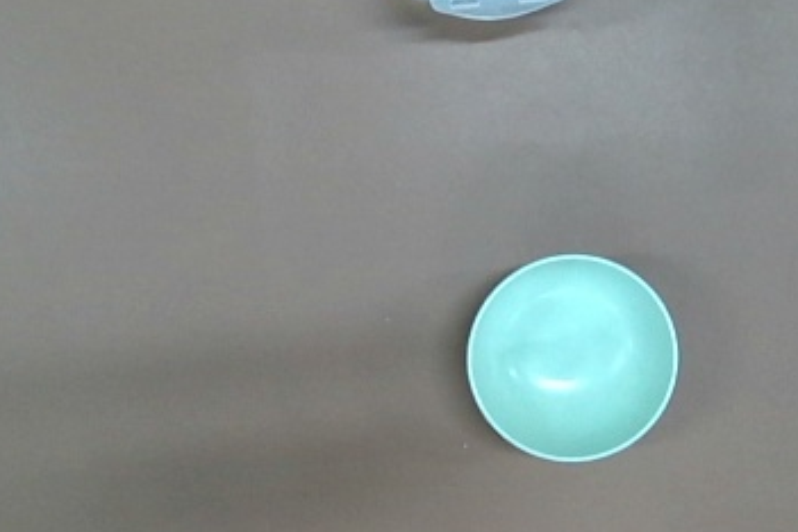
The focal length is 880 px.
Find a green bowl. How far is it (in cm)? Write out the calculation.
Location: (571, 339)
Edge pixels: (467, 358), (676, 358)
Span in the image = 676 − 467 = 209 px
Physical span ≈ 13.8 cm
Distance = focal length × physical span / span in the image = 880 × 13.8 / 209 = 58.1 cm
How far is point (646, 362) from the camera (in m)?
0.59
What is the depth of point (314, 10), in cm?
59.0
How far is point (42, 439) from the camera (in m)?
0.63
